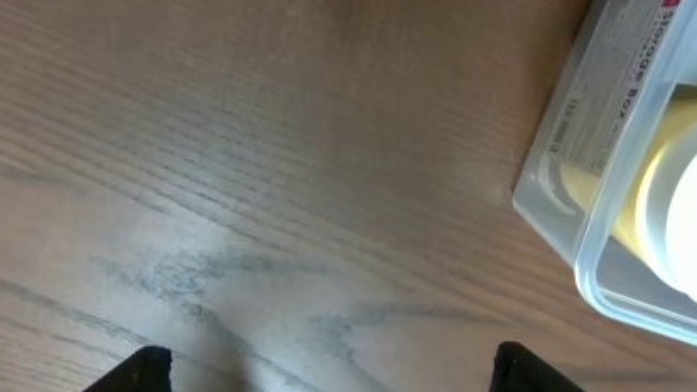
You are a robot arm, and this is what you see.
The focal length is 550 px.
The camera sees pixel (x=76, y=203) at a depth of 27.2 centimetres.
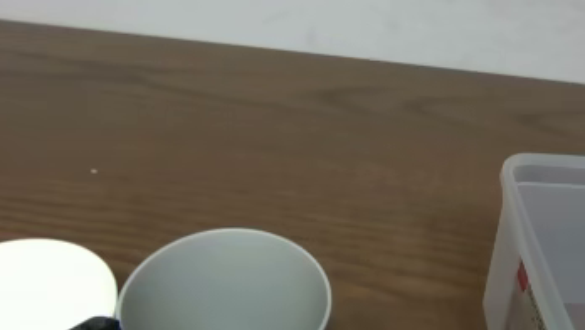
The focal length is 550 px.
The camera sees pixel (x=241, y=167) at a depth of 42.4 centimetres.
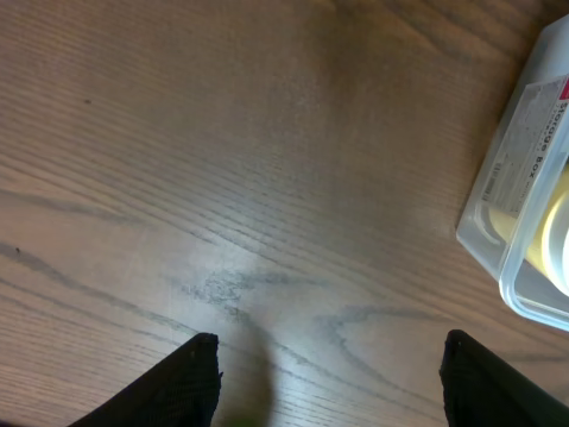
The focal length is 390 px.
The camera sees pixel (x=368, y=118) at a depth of 26.6 centimetres.
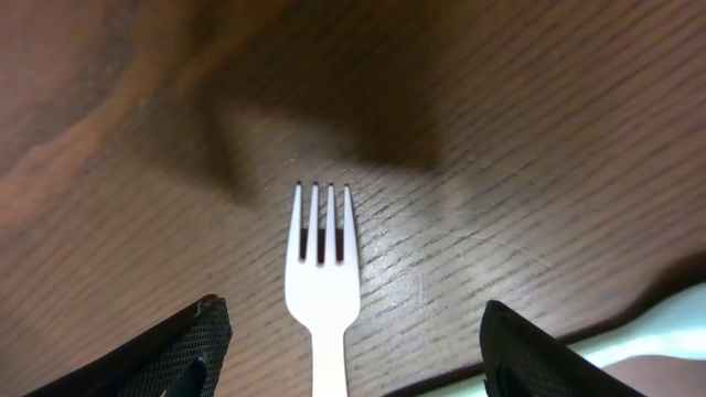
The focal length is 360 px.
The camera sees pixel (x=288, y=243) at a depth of 12.2 centimetres.
